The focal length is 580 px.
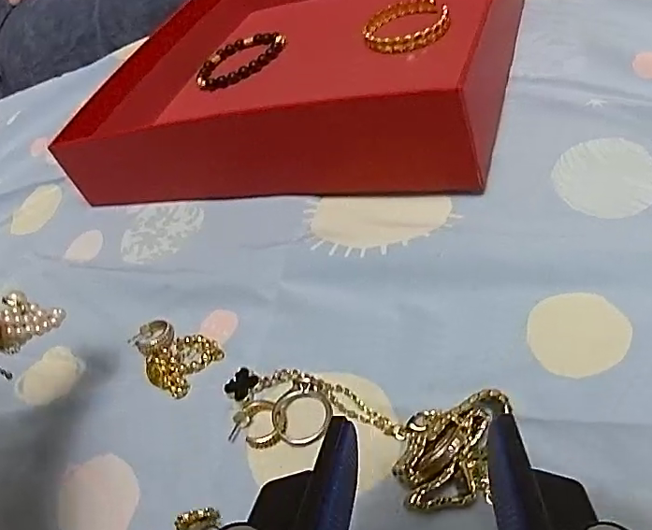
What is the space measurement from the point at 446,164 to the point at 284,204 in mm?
80

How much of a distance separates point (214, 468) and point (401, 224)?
117mm

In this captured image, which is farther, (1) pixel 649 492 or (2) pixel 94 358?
(2) pixel 94 358

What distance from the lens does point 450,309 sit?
0.194 metres

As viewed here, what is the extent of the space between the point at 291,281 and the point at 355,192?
0.167 ft

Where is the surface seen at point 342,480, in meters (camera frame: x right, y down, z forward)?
(0.002, 0.039, 0.100)

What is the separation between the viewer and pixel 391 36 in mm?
332

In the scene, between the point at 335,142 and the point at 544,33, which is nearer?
the point at 335,142

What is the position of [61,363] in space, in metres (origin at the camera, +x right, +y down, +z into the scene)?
(-0.126, 0.044, 0.248)

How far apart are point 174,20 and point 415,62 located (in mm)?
191

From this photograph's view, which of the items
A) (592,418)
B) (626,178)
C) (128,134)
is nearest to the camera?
(592,418)

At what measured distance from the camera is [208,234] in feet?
0.884

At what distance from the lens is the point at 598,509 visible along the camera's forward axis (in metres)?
0.132

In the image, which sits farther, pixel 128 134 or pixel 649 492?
pixel 128 134

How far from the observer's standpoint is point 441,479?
0.154m

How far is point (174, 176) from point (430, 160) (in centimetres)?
13.4

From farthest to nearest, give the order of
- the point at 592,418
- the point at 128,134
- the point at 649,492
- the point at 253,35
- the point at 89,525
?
the point at 253,35 > the point at 128,134 > the point at 89,525 > the point at 592,418 > the point at 649,492

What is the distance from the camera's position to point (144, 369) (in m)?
0.227

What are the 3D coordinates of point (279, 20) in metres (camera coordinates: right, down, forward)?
(-0.042, -0.192, 0.425)

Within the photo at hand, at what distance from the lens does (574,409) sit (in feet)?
0.505

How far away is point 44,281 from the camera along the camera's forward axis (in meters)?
0.298

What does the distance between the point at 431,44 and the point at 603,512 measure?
0.275m

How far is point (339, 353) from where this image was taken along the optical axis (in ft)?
0.650
